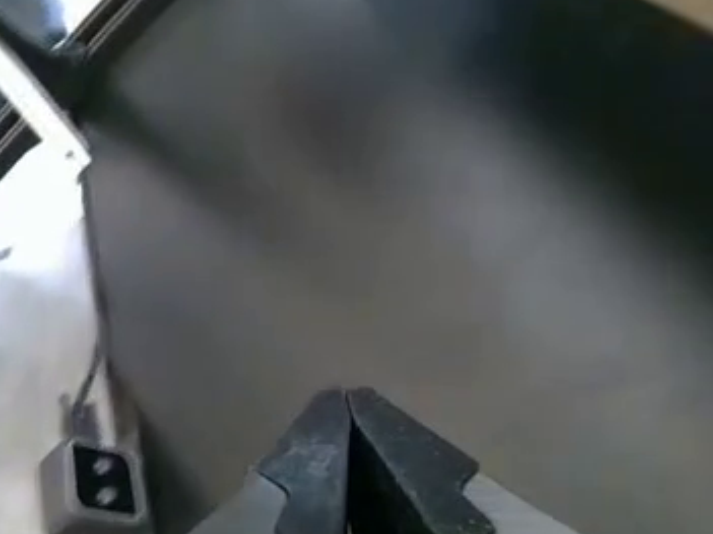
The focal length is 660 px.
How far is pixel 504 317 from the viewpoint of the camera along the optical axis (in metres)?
0.282

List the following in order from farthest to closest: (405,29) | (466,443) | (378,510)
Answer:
(405,29) → (466,443) → (378,510)

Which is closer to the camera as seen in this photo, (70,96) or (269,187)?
(269,187)

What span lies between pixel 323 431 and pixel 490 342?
205 mm

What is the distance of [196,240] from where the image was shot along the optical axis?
0.423 meters

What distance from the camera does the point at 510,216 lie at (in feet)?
0.993

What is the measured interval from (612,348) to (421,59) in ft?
0.657

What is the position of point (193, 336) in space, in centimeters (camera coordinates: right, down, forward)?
(-9.6, 4.1, 38.2)

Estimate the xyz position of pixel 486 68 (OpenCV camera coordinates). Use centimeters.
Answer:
(6.5, -10.1, 34.9)

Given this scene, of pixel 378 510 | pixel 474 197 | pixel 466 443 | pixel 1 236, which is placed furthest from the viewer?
pixel 1 236

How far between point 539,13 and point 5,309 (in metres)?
2.292

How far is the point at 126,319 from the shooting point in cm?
42.6

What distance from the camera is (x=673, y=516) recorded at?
22.0 cm

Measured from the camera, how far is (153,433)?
366 millimetres

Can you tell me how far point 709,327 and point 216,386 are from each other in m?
0.234

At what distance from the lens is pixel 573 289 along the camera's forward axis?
27.2 cm

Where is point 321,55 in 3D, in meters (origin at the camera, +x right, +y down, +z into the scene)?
(-0.023, -0.135, 0.432)

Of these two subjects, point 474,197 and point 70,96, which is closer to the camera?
point 474,197

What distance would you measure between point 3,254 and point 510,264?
252.1cm

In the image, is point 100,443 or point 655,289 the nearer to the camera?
point 655,289

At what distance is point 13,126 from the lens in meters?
0.631

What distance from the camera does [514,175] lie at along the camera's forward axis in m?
0.311

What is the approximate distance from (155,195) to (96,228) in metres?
0.066
